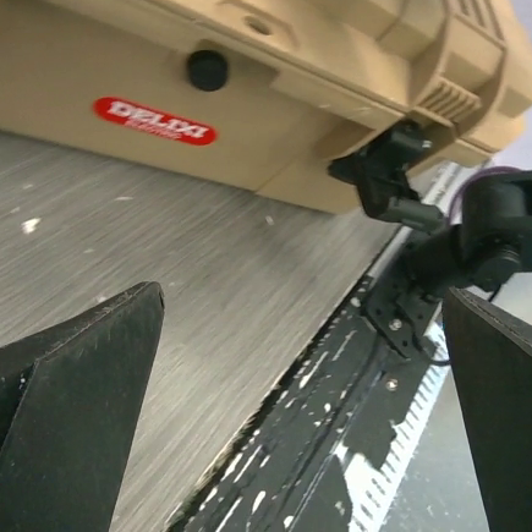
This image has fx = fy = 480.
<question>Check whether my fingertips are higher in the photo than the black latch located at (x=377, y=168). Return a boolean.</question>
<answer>False.</answer>
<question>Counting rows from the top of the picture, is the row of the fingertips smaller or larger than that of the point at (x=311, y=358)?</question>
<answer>Smaller.</answer>
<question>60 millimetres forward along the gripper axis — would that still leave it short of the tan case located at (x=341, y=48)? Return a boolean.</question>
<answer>True</answer>
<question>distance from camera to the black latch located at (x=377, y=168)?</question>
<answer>319 millimetres.</answer>
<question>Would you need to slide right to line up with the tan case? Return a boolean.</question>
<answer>True</answer>
